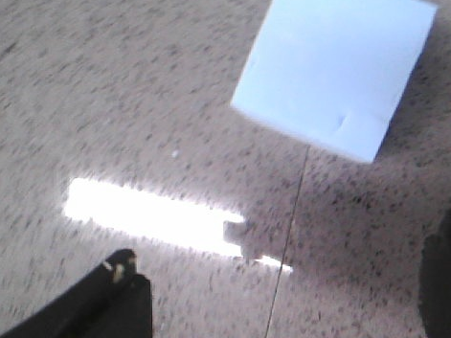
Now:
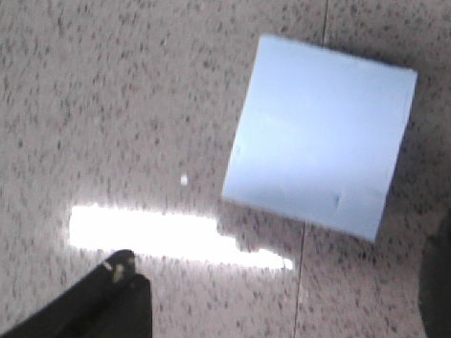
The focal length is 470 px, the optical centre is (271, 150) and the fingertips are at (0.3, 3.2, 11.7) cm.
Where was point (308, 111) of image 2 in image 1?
[326, 31]
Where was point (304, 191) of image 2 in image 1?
[309, 108]
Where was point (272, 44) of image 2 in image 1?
out of view
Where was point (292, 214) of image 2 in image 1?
[293, 130]
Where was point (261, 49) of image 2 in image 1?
out of view
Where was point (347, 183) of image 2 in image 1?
[353, 104]
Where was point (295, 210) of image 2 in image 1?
[298, 125]
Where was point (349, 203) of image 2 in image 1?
[353, 124]
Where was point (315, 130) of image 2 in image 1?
[329, 50]
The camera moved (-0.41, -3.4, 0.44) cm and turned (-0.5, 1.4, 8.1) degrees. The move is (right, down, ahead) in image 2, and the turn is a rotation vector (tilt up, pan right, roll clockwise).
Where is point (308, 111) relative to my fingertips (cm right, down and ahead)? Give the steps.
Same point in image 1: (326, 31)
Lens distortion: small
Corrected for the turn = (326, 31) rotated by (0.5, -1.4, -8.1) degrees = (297, 21)
Parallax in y = 21 - 111 = -90 px
Pixels from centre = 21 - 150 = -129 px
Depth = (focal length · move down - pixels from centre · move ahead) / parallax = (470 · (-3.4) - (-129) · 0.44) / (-90) = (-1598 - (-56.76)) / (-90) = -1541.24 / (-90) = 17.1 cm
Right of the camera = (x - centre x) · depth / focal length = (308 - 271) · 17.1 / 470 = 1.3 cm
Down from the camera = (y - centre y) · depth / focal length = (111 - 150) · 17.1 / 470 = -1.4 cm
From the fingertips = (right, down, depth) - fingertips = (1.3, -1.4, 17.1) - (0.3, 3.2, 11.7) = (1.0, -4.6, 5.4) cm
Between the fingers? no
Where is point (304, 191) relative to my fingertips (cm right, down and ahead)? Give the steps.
Same point in image 1: (309, 108)
Lens distortion: small
Corrected for the turn = (309, 108) rotated by (0.5, -1.4, -8.1) degrees = (291, 100)
Parallax in y = 100 - 191 = -91 px
Pixels from centre = 100 - 150 = -50 px
Depth = (focal length · move down - pixels from centre · move ahead) / parallax = (470 · (-3.4) - (-50) · 0.44) / (-91) = (-1598 - (-22)) / (-91) = -1576 / (-91) = 17.3 cm
Right of the camera = (x - centre x) · depth / focal length = (304 - 271) · 17.3 / 470 = 1.2 cm
Down from the camera = (y - centre y) · depth / focal length = (191 - 150) · 17.3 / 470 = 1.5 cm
From the fingertips = (right, down, depth) - fingertips = (1.2, 1.5, 17.3) - (0.3, 3.2, 11.7) = (0.9, -1.7, 5.6) cm
Between the fingers? no
